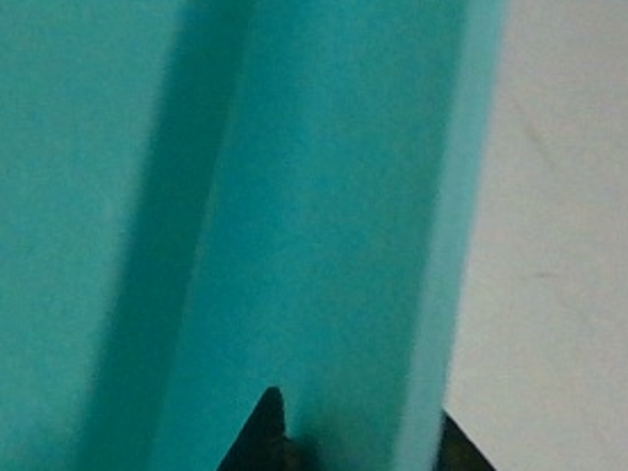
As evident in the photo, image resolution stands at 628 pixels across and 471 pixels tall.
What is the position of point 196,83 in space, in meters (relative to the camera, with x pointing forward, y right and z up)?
(0.187, -0.024, 0.032)

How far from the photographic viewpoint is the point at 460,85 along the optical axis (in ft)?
0.28

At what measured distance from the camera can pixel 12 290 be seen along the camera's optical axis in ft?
0.56

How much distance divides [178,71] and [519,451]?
0.11 meters

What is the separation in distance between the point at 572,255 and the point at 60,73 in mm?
120

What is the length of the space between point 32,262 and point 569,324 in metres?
0.12

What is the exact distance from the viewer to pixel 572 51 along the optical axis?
22.2 centimetres

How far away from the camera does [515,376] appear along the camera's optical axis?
0.20 metres

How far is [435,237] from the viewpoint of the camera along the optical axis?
0.09 metres

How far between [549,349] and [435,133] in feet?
0.43

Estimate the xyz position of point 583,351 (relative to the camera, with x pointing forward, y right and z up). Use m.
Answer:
(0.209, 0.060, -0.026)

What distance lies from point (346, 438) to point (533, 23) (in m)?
0.16

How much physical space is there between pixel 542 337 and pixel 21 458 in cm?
11.3

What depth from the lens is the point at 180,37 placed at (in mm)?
188

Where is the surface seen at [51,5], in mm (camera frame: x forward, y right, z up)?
(184, -54, 47)

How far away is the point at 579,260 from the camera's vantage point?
213 millimetres

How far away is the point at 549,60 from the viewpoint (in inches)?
8.67

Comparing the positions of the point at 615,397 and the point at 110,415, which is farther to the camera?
the point at 615,397

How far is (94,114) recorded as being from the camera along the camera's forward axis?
181 mm
